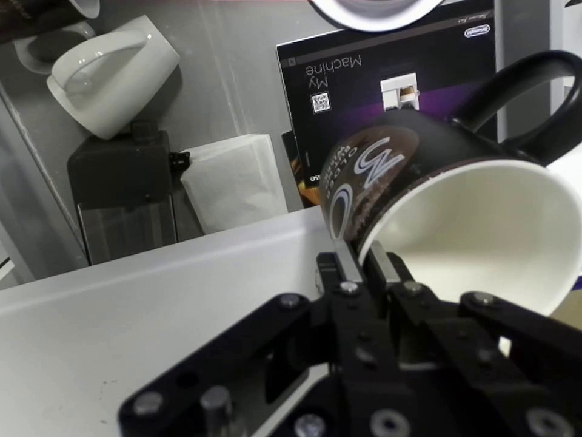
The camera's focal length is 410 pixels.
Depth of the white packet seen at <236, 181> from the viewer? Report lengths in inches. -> 16.9 in
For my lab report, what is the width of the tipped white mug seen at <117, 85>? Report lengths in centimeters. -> 10.3 cm
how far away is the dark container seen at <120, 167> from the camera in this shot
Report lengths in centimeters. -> 36.9 cm
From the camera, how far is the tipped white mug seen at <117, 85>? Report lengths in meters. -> 0.354 m
